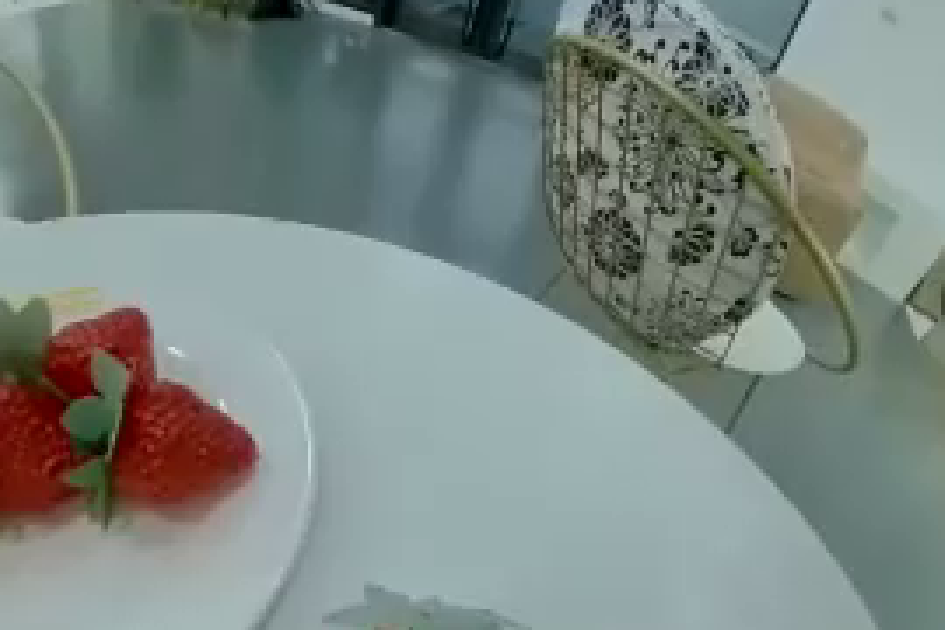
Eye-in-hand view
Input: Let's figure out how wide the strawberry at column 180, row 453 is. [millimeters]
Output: About 34 mm across.
